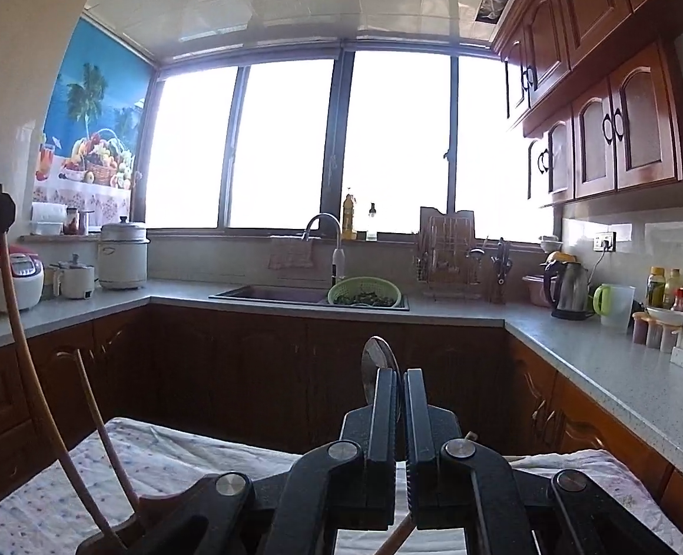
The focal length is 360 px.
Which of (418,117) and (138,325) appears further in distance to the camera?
(418,117)

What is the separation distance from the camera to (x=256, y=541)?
0.063 m

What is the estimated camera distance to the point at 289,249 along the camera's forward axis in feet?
6.122

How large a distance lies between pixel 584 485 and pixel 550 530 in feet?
0.041

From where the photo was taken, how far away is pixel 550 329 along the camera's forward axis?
3.384 feet

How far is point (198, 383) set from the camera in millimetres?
1401

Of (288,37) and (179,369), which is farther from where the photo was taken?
(288,37)

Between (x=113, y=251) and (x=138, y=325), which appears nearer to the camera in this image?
(x=138, y=325)

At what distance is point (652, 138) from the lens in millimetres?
659

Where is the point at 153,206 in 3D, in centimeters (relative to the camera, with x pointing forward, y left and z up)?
(220.5, 129.4, 47.9)

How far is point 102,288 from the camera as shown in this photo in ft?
4.764

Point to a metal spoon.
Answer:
[378,361]

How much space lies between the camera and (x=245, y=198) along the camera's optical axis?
2.121 metres

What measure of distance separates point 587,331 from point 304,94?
6.455 ft

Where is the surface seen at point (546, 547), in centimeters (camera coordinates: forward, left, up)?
(5.2, -4.1, -5.9)

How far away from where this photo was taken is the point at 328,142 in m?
2.000

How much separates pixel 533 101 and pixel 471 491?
5.422 ft

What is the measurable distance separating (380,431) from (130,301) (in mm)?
1461
